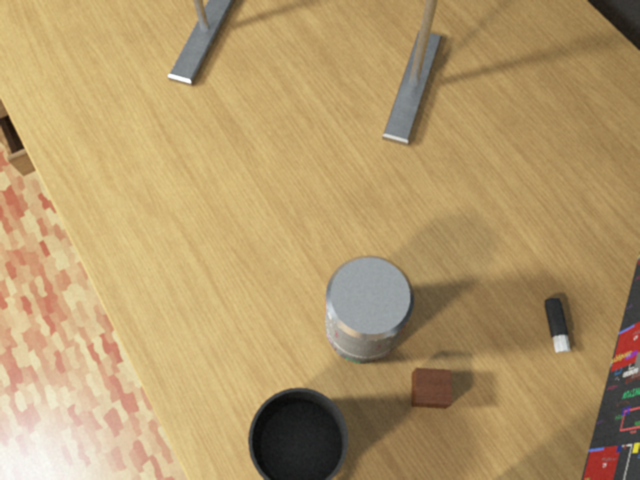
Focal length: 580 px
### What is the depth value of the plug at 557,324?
Around 572 mm.

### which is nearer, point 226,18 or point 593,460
Point 593,460.

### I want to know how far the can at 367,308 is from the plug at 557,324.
Around 216 mm.

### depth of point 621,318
Around 587 mm.

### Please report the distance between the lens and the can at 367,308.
Around 480 mm.

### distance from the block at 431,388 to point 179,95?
Around 440 mm.

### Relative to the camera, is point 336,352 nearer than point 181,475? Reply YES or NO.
YES.

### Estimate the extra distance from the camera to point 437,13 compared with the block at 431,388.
Around 208 mm.

